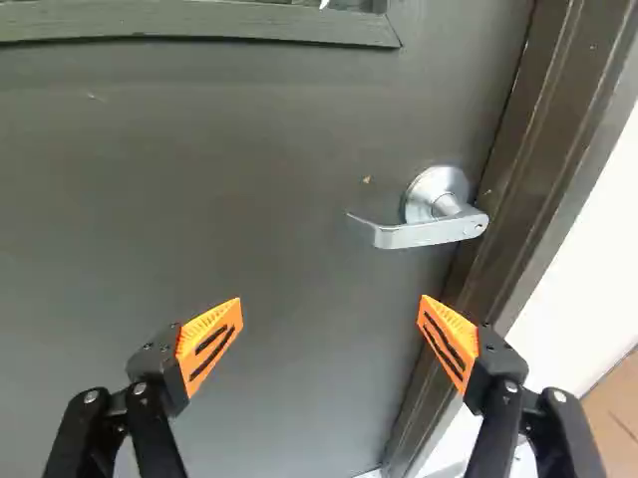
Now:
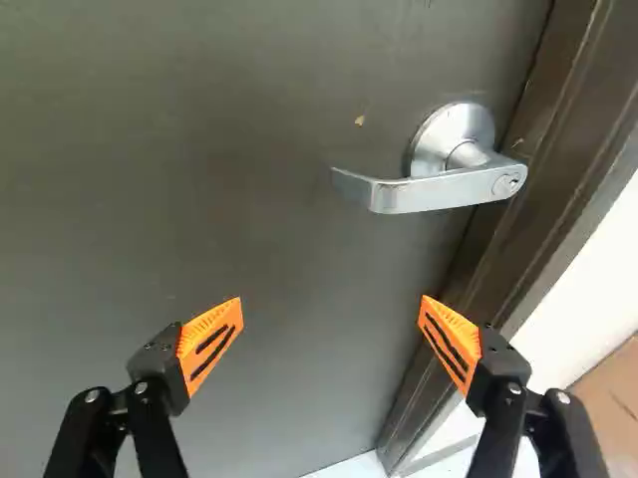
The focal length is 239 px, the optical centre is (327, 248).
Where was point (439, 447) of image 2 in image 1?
[439, 467]
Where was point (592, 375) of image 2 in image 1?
[588, 396]
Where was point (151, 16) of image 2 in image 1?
[232, 121]
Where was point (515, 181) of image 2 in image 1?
[480, 225]
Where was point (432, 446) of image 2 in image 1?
[432, 464]
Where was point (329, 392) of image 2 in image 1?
[336, 404]
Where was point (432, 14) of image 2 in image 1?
[417, 110]
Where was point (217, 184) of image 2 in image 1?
[262, 225]
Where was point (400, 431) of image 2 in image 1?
[402, 448]
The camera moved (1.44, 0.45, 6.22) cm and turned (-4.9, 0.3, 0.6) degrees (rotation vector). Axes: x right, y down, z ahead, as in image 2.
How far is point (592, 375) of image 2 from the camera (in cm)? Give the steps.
Same point in image 1: (588, 396)
Lens distortion: too large to triangulate
Depth by eye ≈ 73.5 cm
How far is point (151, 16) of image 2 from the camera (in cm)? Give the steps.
Same point in image 1: (232, 121)
Lens distortion: too large to triangulate
Depth by eye ≈ 12.3 cm
